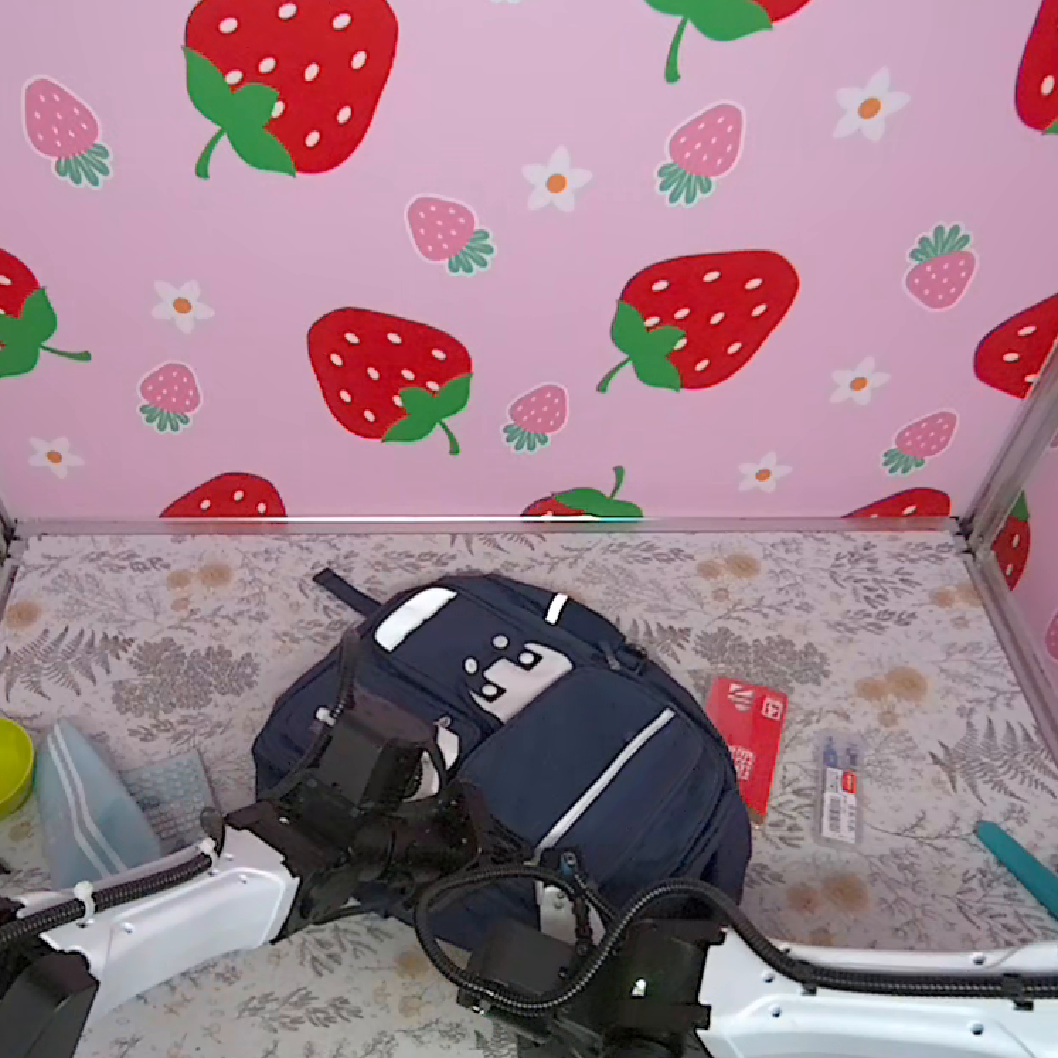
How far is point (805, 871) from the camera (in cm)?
96.0
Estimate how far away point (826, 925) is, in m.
0.93
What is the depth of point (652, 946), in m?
0.59
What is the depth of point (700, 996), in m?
0.55
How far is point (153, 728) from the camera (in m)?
1.06
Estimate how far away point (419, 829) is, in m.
0.76
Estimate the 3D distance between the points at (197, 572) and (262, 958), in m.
0.48
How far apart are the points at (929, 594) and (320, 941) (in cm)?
78.7
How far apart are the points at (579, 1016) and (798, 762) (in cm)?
51.9
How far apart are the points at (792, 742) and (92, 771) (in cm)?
68.7
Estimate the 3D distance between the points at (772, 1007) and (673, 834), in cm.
36.4
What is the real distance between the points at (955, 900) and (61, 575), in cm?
99.1
